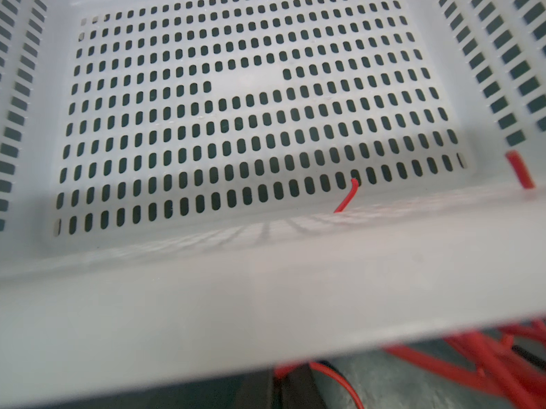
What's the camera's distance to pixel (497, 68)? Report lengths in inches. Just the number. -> 5.3
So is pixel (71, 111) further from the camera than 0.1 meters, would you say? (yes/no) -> Yes.
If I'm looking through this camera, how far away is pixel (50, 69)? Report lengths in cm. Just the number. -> 16.0
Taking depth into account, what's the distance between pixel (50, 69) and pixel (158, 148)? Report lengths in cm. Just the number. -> 10.0
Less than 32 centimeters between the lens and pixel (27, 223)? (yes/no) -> Yes.
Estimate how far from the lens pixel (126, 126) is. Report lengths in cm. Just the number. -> 15.4
